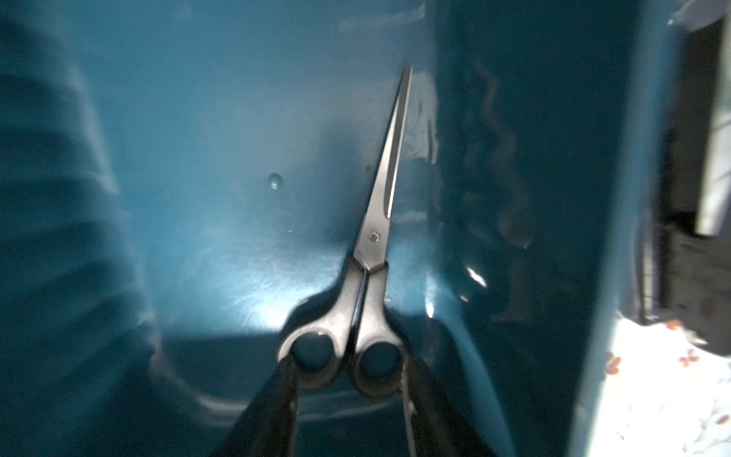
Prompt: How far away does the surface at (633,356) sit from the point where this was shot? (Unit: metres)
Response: 0.139

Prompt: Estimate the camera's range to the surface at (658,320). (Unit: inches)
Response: 4.8

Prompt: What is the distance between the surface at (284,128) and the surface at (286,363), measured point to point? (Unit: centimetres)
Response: 7.8

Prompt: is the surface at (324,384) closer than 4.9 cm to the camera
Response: no

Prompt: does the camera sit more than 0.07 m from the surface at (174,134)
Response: yes

